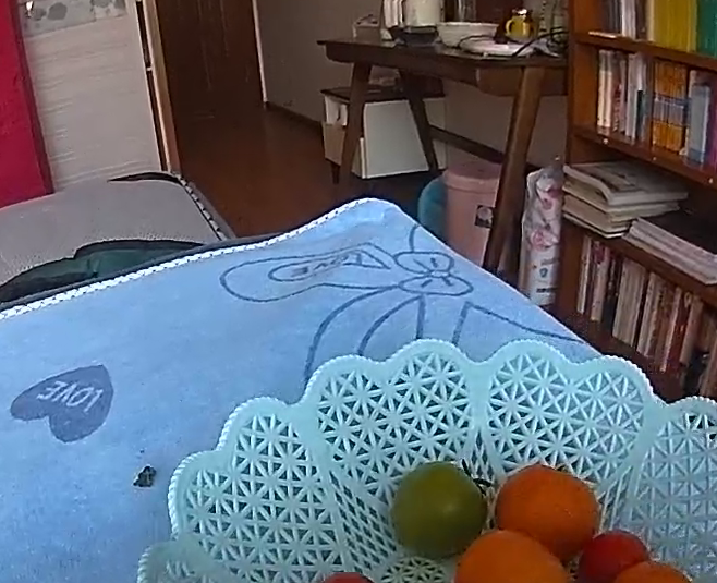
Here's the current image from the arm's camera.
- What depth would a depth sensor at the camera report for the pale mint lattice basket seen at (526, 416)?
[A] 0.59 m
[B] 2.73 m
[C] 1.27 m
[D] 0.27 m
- D
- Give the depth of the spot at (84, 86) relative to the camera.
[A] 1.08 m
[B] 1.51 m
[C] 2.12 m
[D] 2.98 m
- D
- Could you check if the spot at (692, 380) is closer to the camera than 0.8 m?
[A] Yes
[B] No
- B
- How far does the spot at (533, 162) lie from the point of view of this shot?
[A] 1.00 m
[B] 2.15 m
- B
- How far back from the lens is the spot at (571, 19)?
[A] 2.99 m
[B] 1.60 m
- B
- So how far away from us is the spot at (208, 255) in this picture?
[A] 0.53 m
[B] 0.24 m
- A
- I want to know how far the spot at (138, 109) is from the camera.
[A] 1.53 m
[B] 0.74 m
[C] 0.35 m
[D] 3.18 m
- D
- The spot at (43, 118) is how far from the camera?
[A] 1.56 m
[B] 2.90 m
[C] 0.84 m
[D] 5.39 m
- B
